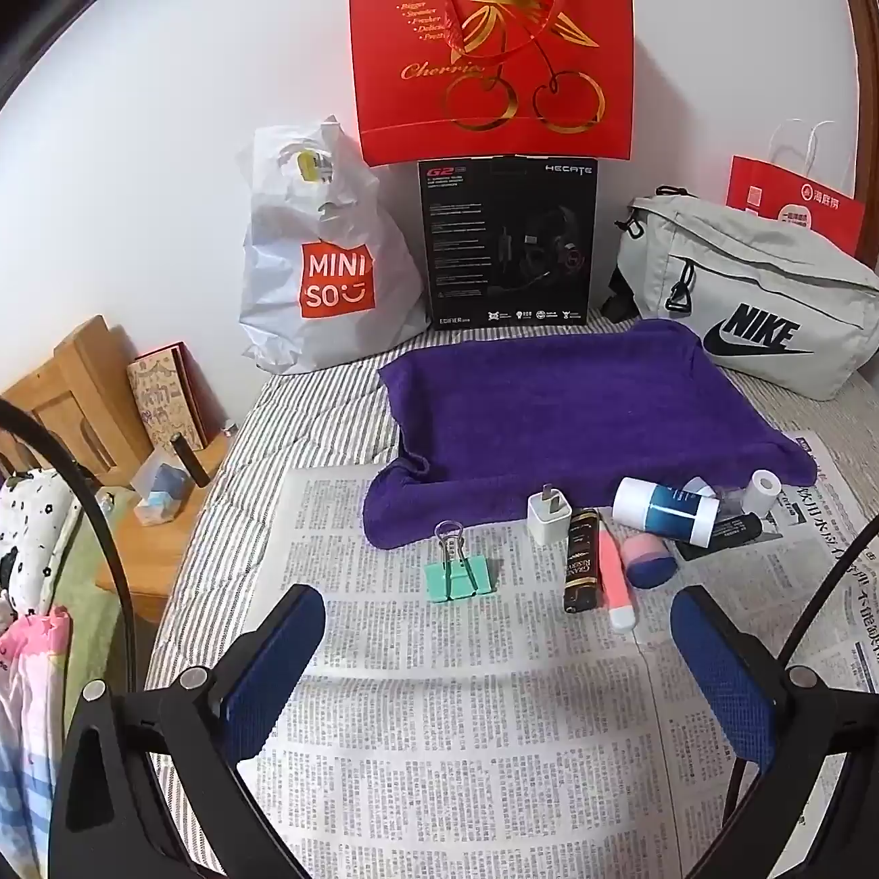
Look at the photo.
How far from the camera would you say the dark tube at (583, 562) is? That's 27 centimeters.
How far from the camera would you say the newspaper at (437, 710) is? That's 21 centimeters.
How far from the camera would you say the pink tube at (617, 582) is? That's 26 centimeters.
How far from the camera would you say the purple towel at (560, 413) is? That's 40 centimeters.
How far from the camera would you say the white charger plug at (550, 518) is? That's 29 centimeters.
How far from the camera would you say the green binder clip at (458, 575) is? That's 27 centimeters.
